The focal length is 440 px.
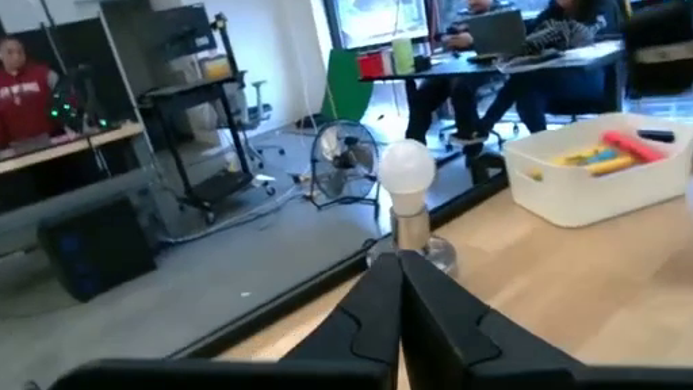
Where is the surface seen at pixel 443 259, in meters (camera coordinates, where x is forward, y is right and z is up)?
(0.477, 0.105, -0.070)

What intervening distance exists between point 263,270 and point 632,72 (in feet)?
7.411

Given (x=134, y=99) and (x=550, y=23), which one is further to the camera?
(x=134, y=99)

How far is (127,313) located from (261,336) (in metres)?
2.170

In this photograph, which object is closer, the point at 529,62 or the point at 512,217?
the point at 512,217

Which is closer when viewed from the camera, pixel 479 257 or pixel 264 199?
pixel 479 257

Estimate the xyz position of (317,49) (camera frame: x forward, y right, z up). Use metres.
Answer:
(4.720, -0.315, 1.569)

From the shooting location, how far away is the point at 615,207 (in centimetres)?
51.8

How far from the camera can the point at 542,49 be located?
2095 millimetres

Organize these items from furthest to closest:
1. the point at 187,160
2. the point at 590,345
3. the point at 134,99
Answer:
the point at 187,160 → the point at 134,99 → the point at 590,345

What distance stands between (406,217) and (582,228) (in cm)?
23.0

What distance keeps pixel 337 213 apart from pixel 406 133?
92.0 centimetres

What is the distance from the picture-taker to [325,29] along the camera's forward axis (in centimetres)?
451.8

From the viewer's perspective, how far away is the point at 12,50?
2.666 meters

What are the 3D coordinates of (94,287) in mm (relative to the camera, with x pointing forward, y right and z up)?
(2605, -1519, -558)

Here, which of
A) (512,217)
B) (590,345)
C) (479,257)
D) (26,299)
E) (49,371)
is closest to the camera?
(590,345)

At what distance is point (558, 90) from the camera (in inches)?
86.55

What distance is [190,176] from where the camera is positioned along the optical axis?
3.735 meters

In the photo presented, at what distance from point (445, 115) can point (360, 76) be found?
0.763 meters

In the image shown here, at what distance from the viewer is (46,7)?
12.324ft

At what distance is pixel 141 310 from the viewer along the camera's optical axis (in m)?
2.281

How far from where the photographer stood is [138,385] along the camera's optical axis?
0.034m

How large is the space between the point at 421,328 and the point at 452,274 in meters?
0.429
